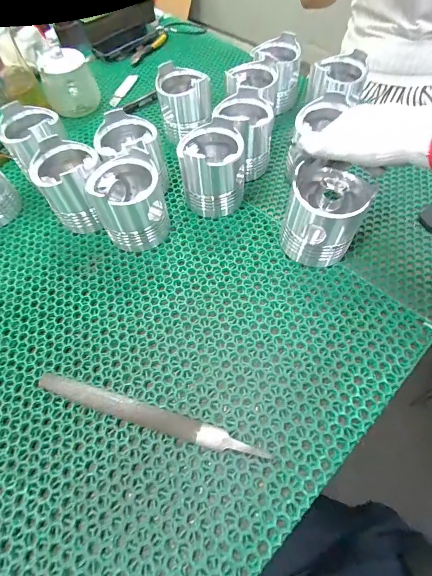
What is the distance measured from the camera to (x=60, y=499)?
0.894 ft

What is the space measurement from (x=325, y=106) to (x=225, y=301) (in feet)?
0.946

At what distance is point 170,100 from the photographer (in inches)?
18.89

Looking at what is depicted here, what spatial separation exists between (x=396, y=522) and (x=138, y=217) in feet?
1.634

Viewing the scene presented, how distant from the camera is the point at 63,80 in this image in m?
0.520

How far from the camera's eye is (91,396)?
0.309 metres

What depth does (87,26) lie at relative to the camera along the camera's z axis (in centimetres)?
73.0

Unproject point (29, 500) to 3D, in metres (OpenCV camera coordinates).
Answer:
(-0.164, 0.187, 0.273)

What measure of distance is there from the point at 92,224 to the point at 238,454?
0.355 meters

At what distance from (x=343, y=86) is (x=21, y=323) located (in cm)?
55.9

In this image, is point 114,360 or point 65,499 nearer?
point 65,499

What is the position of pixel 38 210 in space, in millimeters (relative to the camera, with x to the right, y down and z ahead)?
(-265, -116, 462)

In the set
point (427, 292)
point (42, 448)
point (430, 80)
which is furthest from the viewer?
point (430, 80)

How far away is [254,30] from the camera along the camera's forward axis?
1740mm

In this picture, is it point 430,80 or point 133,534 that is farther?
point 430,80

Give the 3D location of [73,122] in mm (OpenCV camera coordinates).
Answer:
(-261, -304, 571)

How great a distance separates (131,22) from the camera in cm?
76.5

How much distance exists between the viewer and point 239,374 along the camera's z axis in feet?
1.053

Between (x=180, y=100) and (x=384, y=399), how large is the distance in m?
0.492

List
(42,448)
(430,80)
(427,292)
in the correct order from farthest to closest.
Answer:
(430,80), (427,292), (42,448)

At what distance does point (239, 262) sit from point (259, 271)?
0.028m

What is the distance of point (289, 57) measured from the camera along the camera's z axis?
52.6 centimetres
